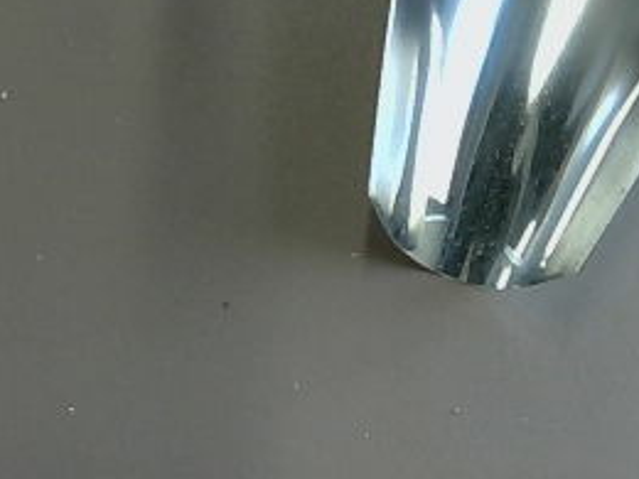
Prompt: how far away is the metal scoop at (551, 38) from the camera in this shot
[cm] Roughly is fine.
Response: Approximately 34 cm

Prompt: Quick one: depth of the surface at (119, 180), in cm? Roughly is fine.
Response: Approximately 36 cm

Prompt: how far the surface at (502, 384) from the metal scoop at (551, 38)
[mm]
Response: Approximately 106 mm

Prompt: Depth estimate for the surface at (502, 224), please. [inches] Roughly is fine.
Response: Approximately 13 in

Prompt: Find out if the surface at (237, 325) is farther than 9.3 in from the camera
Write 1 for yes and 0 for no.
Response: 1

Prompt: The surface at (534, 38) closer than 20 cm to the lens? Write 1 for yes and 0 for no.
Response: 0

